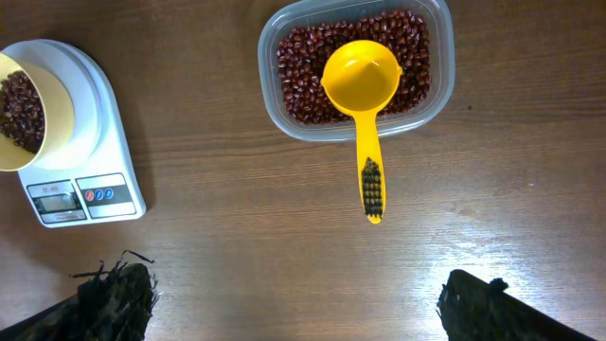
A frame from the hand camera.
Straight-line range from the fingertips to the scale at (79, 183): 395 mm.
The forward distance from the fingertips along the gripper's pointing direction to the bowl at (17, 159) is 233 mm.
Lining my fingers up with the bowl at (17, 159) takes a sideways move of 310 mm to the left.
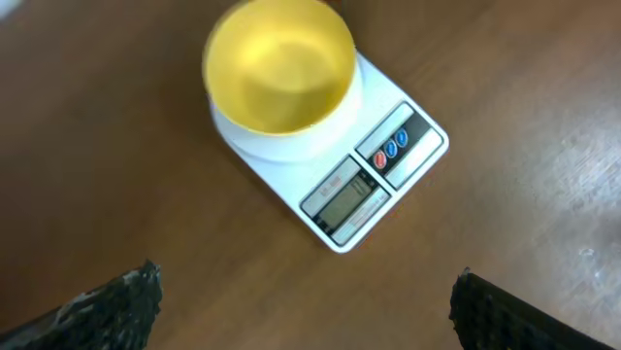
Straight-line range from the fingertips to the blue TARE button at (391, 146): 223 mm.
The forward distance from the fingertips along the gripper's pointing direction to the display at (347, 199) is 182 mm.
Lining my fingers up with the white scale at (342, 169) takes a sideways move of 29 mm to the right.
